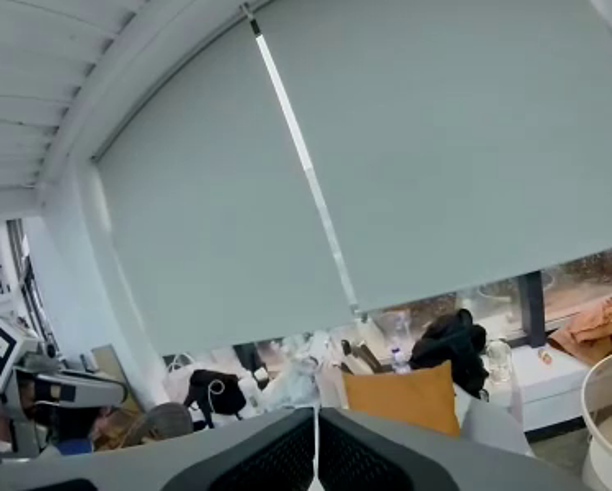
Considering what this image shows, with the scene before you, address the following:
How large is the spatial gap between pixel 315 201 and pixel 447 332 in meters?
0.801

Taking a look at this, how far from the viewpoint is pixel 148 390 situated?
154.1 cm

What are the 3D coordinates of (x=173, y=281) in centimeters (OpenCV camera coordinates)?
(-88.1, 21.8, 151.9)

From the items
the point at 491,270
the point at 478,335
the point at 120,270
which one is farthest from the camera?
the point at 120,270

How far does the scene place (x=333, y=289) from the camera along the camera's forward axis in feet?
3.702

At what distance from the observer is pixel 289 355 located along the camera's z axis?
1676 mm

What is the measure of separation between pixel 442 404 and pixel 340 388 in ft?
1.557

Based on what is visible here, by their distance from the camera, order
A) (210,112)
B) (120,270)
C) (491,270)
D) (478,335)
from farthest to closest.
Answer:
(120,270) → (210,112) → (491,270) → (478,335)

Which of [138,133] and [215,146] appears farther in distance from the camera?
[138,133]

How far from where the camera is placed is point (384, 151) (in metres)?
0.988

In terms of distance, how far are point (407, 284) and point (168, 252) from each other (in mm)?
1432

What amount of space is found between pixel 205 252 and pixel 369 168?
0.985m

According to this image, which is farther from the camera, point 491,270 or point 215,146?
point 215,146

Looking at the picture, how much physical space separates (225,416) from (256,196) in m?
1.239

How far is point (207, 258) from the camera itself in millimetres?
1381

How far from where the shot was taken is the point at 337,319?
3.737ft

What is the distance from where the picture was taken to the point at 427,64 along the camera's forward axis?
878mm

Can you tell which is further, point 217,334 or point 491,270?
point 217,334

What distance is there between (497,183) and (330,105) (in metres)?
0.772

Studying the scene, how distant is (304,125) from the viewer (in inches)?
43.21

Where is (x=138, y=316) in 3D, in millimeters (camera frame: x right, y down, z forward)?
(-1352, 523, 1723)

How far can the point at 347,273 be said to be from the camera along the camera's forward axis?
1.101 m

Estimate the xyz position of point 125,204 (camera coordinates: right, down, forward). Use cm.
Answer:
(-132.7, -33.8, 162.7)
